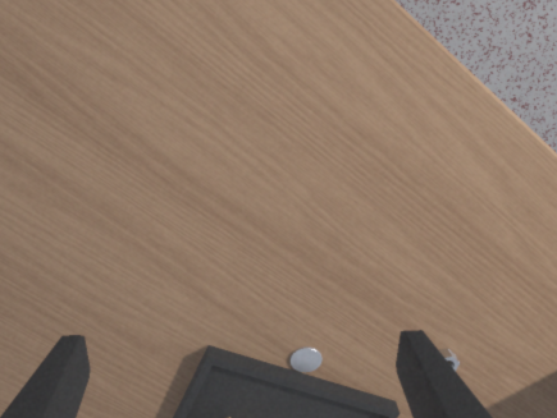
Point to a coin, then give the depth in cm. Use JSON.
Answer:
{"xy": [306, 359], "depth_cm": 37.6}

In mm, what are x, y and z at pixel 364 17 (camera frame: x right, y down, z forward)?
(46, -104, 266)

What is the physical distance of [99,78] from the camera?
0.27 m

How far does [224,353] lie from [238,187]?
0.432ft

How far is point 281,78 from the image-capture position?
278 millimetres

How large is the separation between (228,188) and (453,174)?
139 millimetres

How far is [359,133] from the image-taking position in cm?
29.8

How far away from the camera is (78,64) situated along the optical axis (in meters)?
0.27

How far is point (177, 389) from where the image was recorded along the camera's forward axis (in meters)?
0.39

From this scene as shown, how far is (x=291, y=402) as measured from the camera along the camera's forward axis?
39.4cm

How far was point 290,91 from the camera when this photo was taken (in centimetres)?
28.2

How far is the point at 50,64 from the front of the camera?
0.26 m

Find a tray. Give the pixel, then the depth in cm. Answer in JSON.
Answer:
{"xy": [279, 417], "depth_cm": 40.1}

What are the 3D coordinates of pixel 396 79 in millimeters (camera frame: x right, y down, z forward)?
(67, -74, 284)
